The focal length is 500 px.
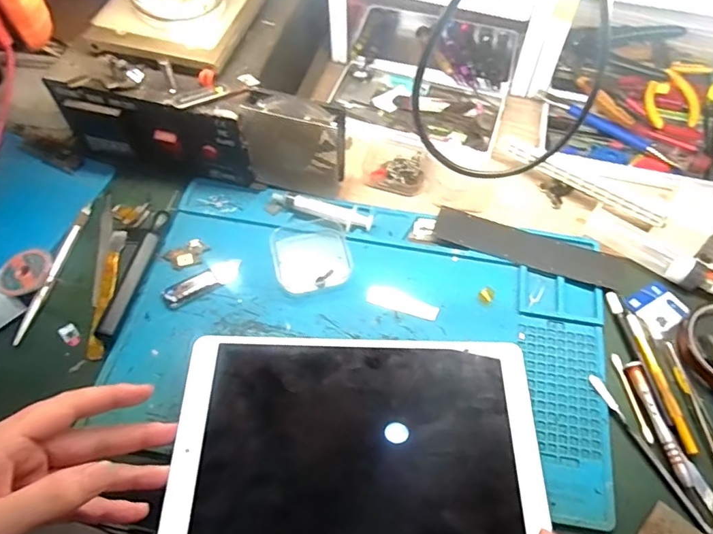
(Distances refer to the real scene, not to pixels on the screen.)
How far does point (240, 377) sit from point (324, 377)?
0.061 m

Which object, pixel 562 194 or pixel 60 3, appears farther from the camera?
pixel 60 3

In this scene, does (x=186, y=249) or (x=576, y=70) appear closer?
(x=186, y=249)

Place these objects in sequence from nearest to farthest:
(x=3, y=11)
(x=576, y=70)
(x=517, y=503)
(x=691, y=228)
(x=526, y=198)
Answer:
(x=517, y=503)
(x=3, y=11)
(x=691, y=228)
(x=526, y=198)
(x=576, y=70)

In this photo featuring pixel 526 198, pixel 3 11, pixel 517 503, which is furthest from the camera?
pixel 526 198

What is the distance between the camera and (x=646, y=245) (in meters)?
0.438

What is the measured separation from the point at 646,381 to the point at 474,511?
17.2 cm

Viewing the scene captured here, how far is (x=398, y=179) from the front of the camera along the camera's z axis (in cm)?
48.1

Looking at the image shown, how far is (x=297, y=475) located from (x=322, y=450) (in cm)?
2.3

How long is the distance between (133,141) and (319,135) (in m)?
0.164

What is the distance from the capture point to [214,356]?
14.60 inches

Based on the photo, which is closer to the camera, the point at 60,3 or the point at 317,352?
the point at 317,352

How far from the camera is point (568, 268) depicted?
42.6cm

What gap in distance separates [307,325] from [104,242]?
194 mm

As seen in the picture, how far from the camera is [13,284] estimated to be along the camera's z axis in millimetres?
412

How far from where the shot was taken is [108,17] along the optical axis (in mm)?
452

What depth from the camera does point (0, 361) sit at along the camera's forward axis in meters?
0.389

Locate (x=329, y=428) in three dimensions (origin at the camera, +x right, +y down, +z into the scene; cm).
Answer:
(-1.9, 11.4, 34.3)

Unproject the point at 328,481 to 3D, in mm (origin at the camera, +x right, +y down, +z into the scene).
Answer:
(-19, 144, 323)

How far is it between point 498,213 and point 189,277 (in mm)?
285

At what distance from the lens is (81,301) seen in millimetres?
420

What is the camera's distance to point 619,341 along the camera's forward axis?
389mm

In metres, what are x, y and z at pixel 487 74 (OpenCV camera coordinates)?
(0.144, -0.207, 0.560)
